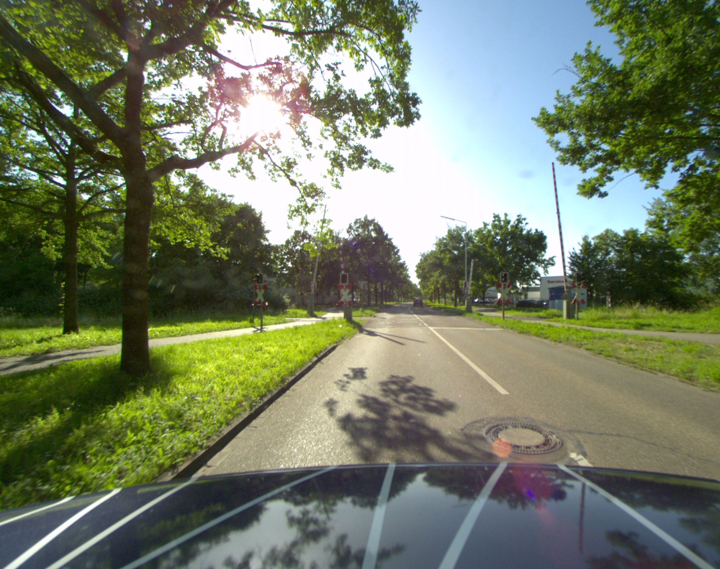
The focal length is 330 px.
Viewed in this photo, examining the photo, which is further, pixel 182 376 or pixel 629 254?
pixel 629 254

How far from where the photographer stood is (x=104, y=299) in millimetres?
34008

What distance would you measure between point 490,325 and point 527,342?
6236 millimetres

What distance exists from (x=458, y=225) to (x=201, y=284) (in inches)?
1260

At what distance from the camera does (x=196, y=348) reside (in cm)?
993

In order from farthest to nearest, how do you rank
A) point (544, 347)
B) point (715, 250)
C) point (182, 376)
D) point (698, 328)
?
point (715, 250) > point (698, 328) > point (544, 347) > point (182, 376)

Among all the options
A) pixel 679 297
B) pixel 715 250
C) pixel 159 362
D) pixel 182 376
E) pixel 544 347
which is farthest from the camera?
pixel 715 250

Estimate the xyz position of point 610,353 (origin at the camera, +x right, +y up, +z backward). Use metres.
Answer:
(6.74, -1.84, -8.11)

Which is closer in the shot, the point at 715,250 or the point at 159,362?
the point at 159,362

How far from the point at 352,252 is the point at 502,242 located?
22.5 m

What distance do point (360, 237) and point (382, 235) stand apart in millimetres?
3288

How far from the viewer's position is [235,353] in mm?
9054

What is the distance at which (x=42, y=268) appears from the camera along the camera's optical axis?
3545 cm

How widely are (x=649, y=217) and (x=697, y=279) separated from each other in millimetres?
35712

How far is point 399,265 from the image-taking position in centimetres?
6280

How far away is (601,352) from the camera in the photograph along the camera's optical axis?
8.27 meters

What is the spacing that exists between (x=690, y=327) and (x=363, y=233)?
42322mm

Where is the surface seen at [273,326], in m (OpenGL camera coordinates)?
(-4.52, -2.29, -18.18)

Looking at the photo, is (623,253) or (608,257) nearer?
(623,253)

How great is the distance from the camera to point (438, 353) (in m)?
8.83

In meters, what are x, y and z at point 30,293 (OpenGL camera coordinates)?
(-31.42, -0.99, -35.14)

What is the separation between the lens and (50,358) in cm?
952

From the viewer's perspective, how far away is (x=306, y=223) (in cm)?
1260
